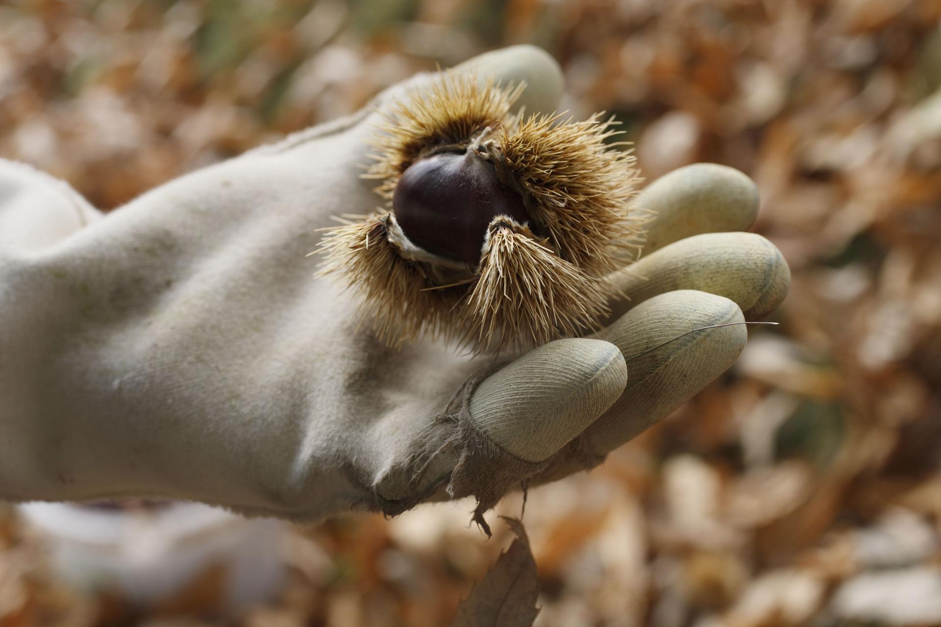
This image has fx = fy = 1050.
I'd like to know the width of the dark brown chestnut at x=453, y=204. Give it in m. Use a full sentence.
The dark brown chestnut at x=453, y=204 measures 0.026 metres across.
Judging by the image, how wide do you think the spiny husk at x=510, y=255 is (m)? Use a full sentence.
To grasp the spiny husk at x=510, y=255, the gripper must open about 0.068 metres.
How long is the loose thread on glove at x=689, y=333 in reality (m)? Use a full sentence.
Measured along its longest side, the loose thread on glove at x=689, y=333 is about 0.030 metres.
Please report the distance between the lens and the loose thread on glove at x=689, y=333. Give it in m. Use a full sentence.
The loose thread on glove at x=689, y=333 has a depth from the camera of 0.196 metres.
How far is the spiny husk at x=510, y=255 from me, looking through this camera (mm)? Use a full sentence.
Measured from the camera, the spiny husk at x=510, y=255 is 200 millimetres away.
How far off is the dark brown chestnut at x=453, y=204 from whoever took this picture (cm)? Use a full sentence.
The depth of the dark brown chestnut at x=453, y=204 is 20.8 centimetres.
